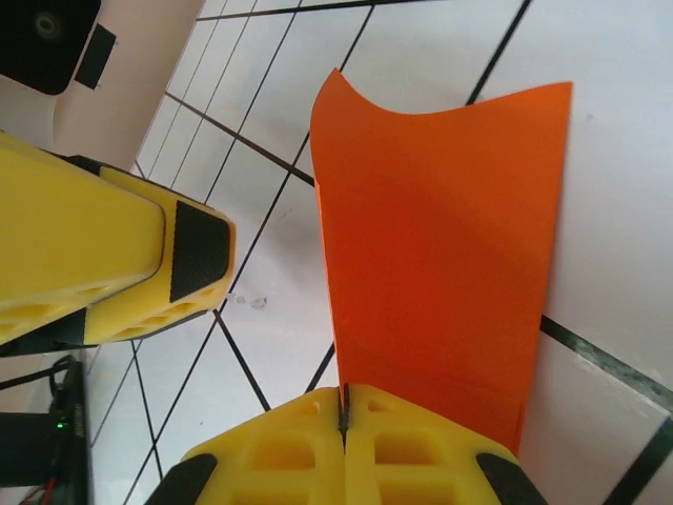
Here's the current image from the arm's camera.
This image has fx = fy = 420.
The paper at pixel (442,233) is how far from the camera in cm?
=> 13.8 cm
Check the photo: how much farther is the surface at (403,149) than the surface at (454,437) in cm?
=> 8.9 cm
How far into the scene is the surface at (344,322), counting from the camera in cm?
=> 12.7 cm
